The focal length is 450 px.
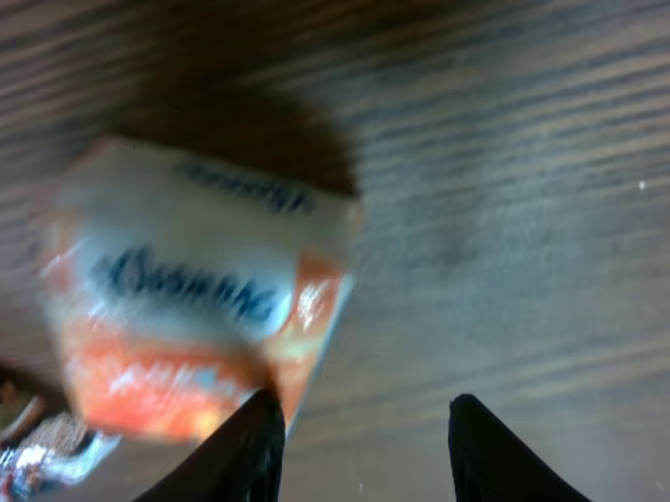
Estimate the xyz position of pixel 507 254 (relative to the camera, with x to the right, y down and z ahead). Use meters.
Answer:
(0.039, 0.001, 0.100)

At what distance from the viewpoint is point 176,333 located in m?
0.08

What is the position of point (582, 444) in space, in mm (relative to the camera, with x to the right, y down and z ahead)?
(87, 68, 152)

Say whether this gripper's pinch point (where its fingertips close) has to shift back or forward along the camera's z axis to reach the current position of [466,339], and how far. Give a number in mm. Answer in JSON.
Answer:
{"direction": "forward", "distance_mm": 26}

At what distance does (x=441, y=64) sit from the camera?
0.07 meters

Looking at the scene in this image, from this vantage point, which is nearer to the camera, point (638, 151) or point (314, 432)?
point (638, 151)

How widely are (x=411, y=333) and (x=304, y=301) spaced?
0.05m

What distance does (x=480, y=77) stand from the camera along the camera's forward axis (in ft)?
0.25

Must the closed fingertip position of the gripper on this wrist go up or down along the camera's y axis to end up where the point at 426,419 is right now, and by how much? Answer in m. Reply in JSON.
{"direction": "down", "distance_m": 0.022}

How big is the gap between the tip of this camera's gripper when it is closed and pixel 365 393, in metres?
0.05

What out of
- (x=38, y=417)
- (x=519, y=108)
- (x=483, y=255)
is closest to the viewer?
(x=519, y=108)

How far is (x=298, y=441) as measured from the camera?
0.542 feet

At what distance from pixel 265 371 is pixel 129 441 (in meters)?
0.12

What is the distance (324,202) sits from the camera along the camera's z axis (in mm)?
89

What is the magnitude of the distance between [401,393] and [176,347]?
7.8cm

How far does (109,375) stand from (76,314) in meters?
0.02

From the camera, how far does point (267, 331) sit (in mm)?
82

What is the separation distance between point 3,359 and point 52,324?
0.092 ft

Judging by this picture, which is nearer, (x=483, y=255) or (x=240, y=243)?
(x=240, y=243)

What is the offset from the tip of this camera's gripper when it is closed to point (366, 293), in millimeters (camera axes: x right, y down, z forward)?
(1, -24, 18)

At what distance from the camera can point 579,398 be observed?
0.13m

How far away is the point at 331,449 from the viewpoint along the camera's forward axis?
16.7 cm

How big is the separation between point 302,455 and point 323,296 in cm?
11.3

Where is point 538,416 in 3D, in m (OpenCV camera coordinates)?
(0.066, 0.054, 0.142)

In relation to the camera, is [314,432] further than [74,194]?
Yes

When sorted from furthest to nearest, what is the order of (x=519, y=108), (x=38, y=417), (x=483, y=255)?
(x=38, y=417) → (x=483, y=255) → (x=519, y=108)

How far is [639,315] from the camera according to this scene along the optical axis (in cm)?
10.9
